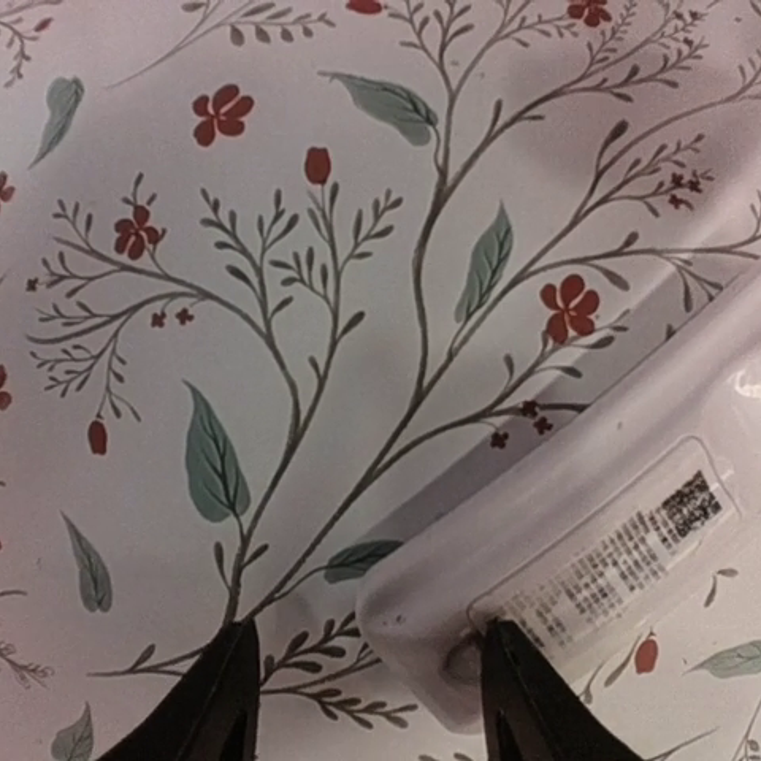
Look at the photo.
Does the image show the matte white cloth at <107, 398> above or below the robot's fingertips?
above

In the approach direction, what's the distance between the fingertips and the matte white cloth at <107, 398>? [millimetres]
43

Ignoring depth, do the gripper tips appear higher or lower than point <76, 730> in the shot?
higher

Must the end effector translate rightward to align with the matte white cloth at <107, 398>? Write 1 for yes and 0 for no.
0

